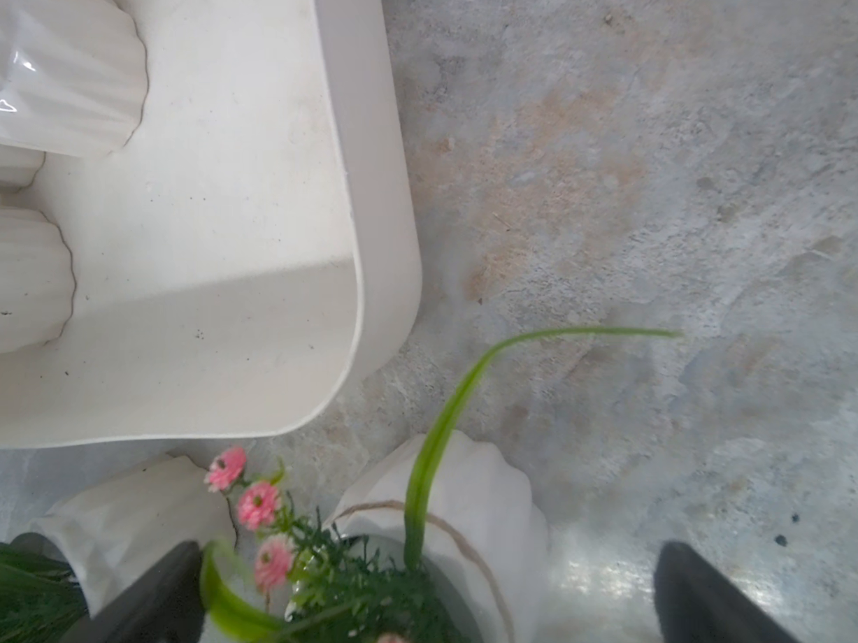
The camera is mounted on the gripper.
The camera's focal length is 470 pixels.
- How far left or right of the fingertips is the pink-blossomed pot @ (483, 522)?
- right by 15 mm
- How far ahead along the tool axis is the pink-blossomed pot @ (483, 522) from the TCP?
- 53 mm
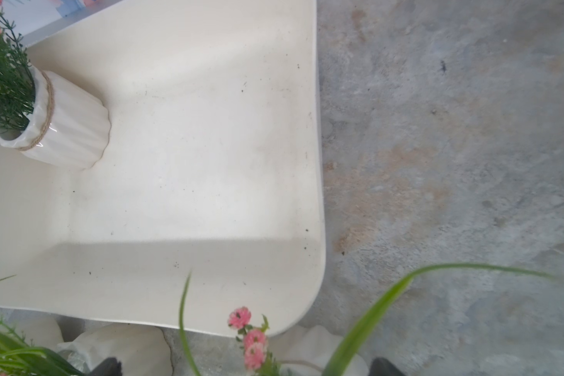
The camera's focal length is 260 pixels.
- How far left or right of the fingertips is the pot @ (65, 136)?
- left by 197 mm
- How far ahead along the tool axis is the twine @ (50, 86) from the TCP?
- 220 mm
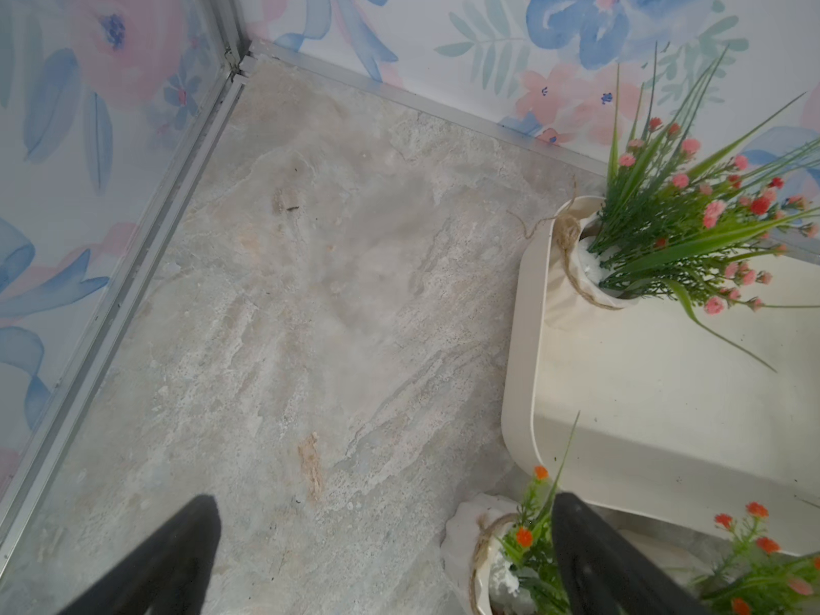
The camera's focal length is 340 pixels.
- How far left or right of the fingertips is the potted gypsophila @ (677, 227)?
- right by 214 mm
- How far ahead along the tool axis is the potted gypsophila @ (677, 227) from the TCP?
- 189 mm
